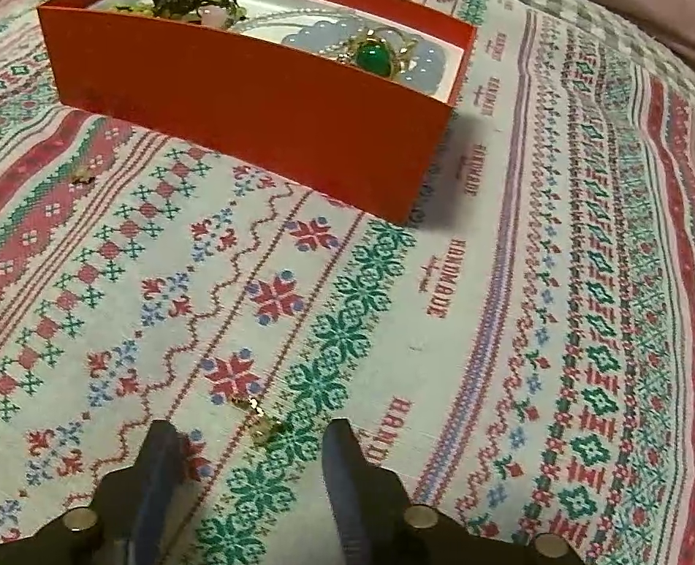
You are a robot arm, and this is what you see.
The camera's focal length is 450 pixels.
In camera coordinates, the spot at (252, 267) has a depth of 156 mm.
The depth of the spot at (348, 101) is 152 mm.
Between the spot at (109, 374) and the spot at (139, 242), the lens is nearest to the spot at (109, 374).
Of the spot at (232, 525) and the spot at (99, 43), the one with the larger depth is the spot at (99, 43).
